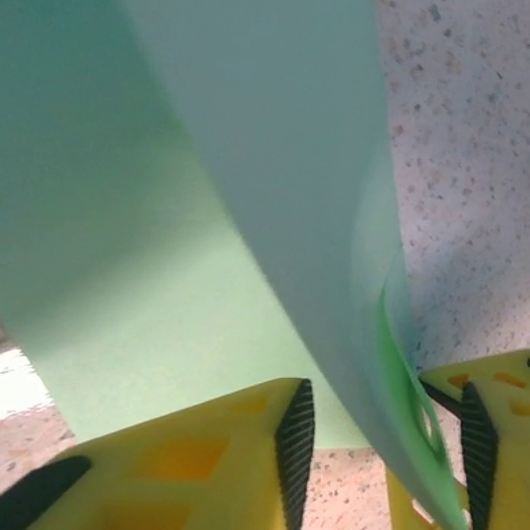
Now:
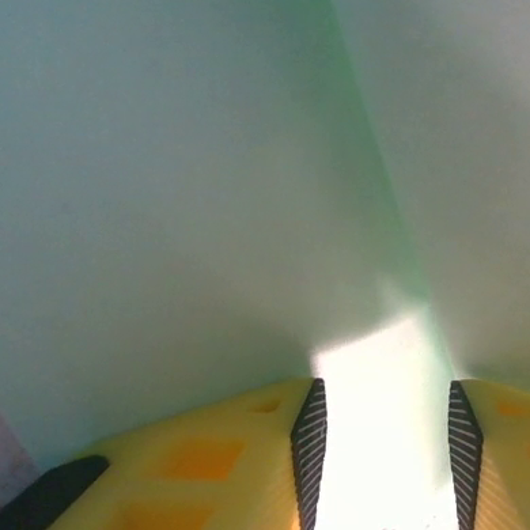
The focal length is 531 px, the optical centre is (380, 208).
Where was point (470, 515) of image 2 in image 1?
on the gripper
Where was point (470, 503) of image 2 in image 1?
on the gripper
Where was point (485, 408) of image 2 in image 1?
on the gripper
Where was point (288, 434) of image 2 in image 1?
on the gripper
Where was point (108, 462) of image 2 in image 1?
on the gripper
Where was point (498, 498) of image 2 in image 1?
on the gripper
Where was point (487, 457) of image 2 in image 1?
on the gripper
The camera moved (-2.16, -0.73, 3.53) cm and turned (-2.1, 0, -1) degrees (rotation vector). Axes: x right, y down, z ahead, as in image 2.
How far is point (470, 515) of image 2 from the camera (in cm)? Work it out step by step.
In image 1: it moves with the camera, so can't triangulate
Estimated depth ≈ 7.3 cm
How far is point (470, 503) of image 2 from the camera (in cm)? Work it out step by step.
In image 1: it moves with the camera, so can't triangulate
Estimated depth ≈ 7.3 cm
